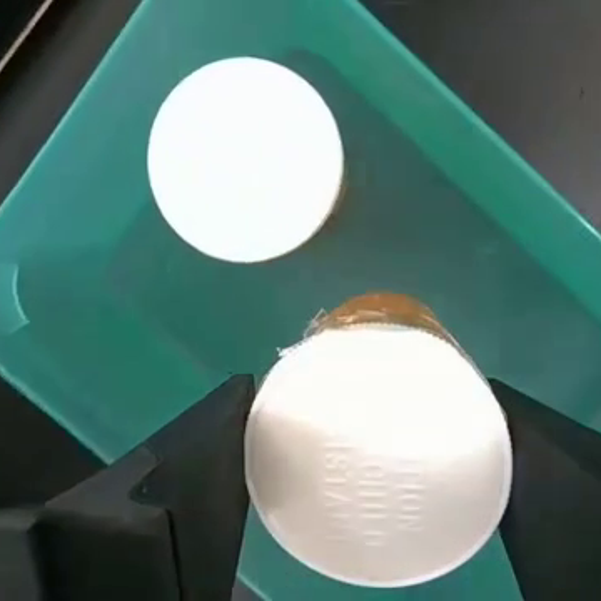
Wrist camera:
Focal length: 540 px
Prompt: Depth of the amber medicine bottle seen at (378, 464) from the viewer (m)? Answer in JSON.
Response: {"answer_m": 0.086}

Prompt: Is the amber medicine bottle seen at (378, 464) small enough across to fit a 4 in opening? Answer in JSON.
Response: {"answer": true}

